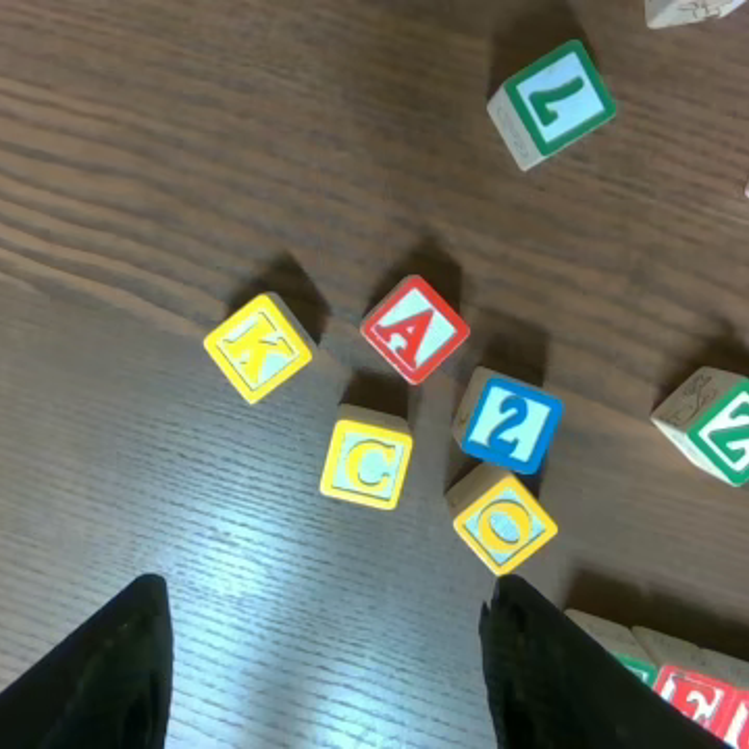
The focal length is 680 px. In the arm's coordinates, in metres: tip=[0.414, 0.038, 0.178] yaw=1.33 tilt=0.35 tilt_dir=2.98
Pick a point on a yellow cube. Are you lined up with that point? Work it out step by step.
Yellow cube: pixel (259, 346)
Spot straight below the gripper: (331, 415)
Gap right in the picture ≈ -0.026 m
Gap up in the picture ≈ 0.028 m
Picture right, in the arm's axes = (cos(yaw), sin(yaw)) = (cos(1.33), sin(1.33)) = (0.238, 0.971)
Picture up, in the arm's axes = (-sin(yaw), cos(yaw)) = (-0.971, 0.238)
Move = gap right × picture right + gap up × picture up = -0.026 × (0.238, 0.971) + 0.028 × (-0.971, 0.238) = (-0.033, -0.019) m
Target = tip + move = (0.414, 0.038) + (-0.033, -0.019) = (0.381, 0.019) m
Length of the move = √((-0.033)² + (-0.019)²) = 0.038 m
Lined up (within 0.02 m)? 0.038 ≥ 0.02, so no
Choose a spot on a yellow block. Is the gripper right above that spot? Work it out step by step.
Yellow block: pixel (504, 523)
Spot straight below the gripper: (331, 415)
Gap right in the picture ≈ 0.065 m
Gap up in the picture ≈ -0.038 m
Picture right, in the arm's axes = (cos(yaw), sin(yaw)) = (cos(1.33), sin(1.33)) = (0.238, 0.971)
Picture up, in the arm's axes = (-sin(yaw), cos(yaw)) = (-0.971, 0.238)
Move = gap right × picture right + gap up × picture up = 0.065 × (0.238, 0.971) + (-0.038) × (-0.971, 0.238) = (0.052, 0.054) m
Target = tip + move = (0.414, 0.038) + (0.052, 0.054) = (0.466, 0.092) m
Length of the move = √(0.052² + 0.054²) = 0.075 m
Lined up (within 0.02 m)? 0.075 ≥ 0.02, so no
